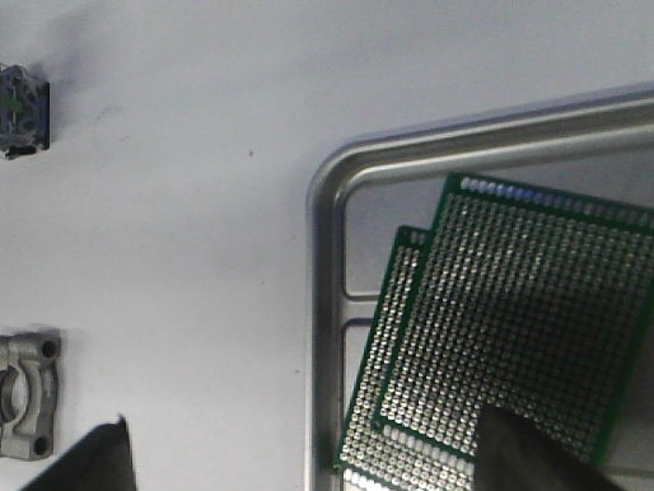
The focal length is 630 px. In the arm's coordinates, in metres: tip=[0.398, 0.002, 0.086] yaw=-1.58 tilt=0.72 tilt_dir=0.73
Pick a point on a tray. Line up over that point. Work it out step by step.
Tray: at (326, 382)
Going straight down, the gripper lands at: (441, 433)
Error right in the image ≈ -0.036 m
Error up in the image ≈ 0.016 m
Image right, in the arm's axes = (cos(yaw), sin(yaw)) = (cos(-1.58), sin(-1.58)) = (-0.009, -1.000)
Image up, in the arm's axes = (-sin(yaw), cos(yaw)) = (1.000, -0.009)
Move = error right × image right + error up × image up = -0.036 × (-0.009, -1.000) + 0.016 × (1.000, -0.009) = (0.016, 0.036) m
Goal = tip + move = (0.398, 0.002) + (0.016, 0.036) = (0.414, 0.038) m
Length of the move = √(0.016² + 0.036²) = 0.039 m
Lined up before the move (within 0.02 m)? 0.039 ≥ 0.02, so no
